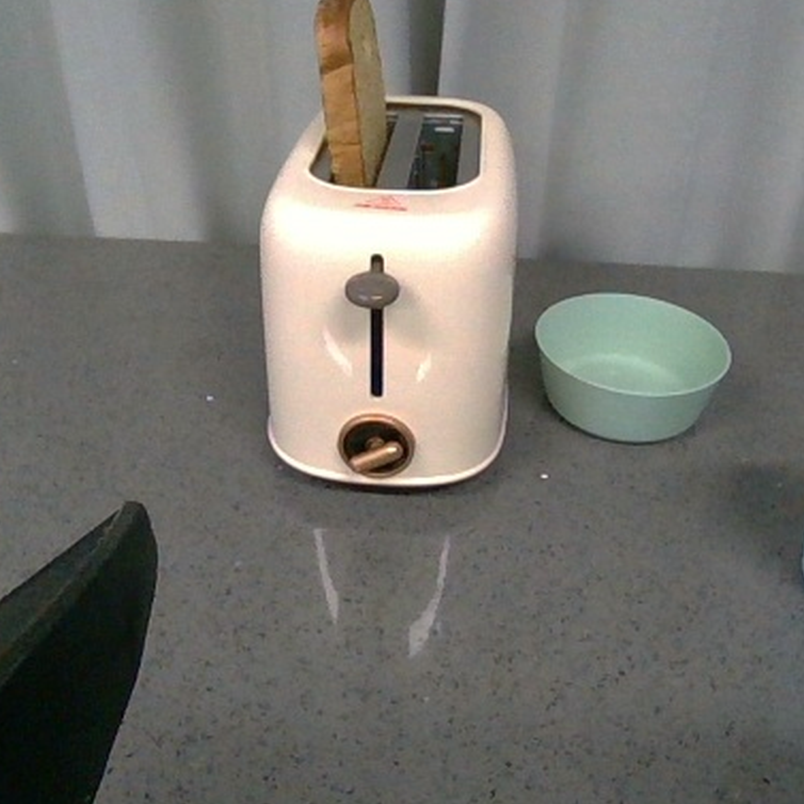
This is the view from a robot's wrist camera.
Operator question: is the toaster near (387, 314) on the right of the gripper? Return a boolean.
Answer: false
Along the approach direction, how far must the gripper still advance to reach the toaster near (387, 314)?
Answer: About 274 mm.
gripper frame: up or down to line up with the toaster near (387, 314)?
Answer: Down.
